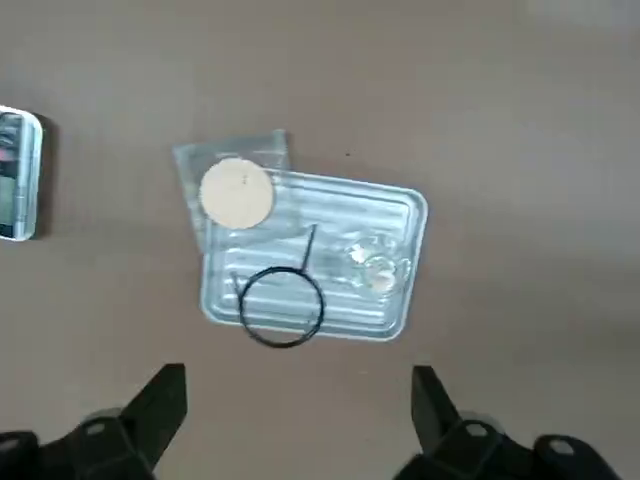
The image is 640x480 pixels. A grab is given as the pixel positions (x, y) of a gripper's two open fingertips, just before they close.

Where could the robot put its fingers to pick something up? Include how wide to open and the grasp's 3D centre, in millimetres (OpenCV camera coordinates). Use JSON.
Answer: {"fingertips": [[195, 246], [222, 251]], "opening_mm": 33, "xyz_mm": [-138, 4, 474]}

